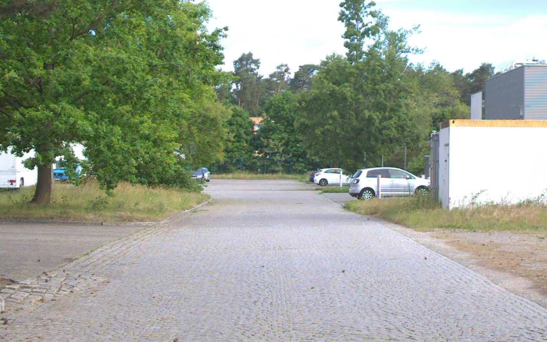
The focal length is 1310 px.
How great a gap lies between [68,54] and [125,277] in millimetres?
18914

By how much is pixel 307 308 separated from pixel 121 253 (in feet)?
31.0

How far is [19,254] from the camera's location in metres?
21.6

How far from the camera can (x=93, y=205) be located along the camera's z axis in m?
38.1

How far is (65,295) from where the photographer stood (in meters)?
15.3

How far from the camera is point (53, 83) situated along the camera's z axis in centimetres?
3700

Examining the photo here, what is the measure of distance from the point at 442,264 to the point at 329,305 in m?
6.28

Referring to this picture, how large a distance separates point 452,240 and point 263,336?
1534cm

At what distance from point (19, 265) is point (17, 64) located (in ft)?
52.0

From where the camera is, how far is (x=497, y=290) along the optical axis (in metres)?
16.4

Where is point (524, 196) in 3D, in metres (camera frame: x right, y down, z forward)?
(6.88, 0.69, 35.81)

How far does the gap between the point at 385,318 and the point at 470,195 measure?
23099 mm

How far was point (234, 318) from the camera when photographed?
1312 cm

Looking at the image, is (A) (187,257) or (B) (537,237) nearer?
(A) (187,257)

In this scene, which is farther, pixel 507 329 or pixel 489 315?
pixel 489 315

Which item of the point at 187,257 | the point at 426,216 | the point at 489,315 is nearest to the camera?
the point at 489,315

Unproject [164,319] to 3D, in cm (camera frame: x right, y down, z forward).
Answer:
(-109, 147, 1303)

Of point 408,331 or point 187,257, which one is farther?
point 187,257

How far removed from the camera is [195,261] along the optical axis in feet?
68.6

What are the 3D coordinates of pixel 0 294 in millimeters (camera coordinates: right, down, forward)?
(-2975, 1337, 14294)

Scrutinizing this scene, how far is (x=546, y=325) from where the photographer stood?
12631mm

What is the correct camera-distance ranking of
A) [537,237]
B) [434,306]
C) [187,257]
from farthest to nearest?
[537,237] → [187,257] → [434,306]

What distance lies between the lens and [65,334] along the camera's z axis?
1190 cm
